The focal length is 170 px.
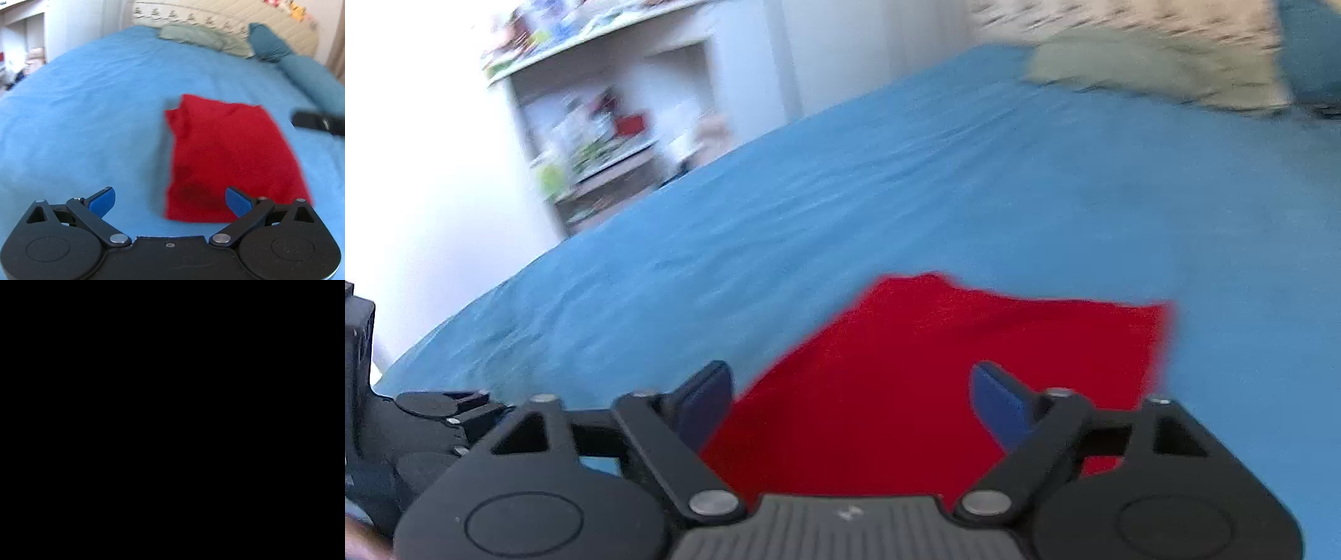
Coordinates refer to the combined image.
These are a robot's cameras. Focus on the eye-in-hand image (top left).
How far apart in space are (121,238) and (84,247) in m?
0.016

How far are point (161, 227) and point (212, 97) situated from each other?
338 millimetres

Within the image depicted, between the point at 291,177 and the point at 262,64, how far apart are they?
105.3 cm

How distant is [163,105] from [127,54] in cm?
37.0

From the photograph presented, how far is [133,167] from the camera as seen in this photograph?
0.708 ft

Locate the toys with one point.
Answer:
[285,1]

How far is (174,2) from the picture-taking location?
3.690ft

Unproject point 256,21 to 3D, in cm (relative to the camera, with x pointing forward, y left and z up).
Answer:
(111.6, -72.7, 104.1)

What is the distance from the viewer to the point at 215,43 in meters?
0.985

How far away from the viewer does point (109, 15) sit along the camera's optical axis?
1096 millimetres

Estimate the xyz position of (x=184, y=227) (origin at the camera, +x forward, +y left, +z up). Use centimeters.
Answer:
(16.9, -1.3, -9.3)

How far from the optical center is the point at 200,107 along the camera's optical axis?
0.325 metres

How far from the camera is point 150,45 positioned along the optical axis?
75.1 centimetres

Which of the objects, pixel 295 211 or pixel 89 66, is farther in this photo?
pixel 89 66

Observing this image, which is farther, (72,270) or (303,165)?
(303,165)

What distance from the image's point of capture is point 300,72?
75.0 centimetres

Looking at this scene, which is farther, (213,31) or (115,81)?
(213,31)

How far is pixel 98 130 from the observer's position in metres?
0.254
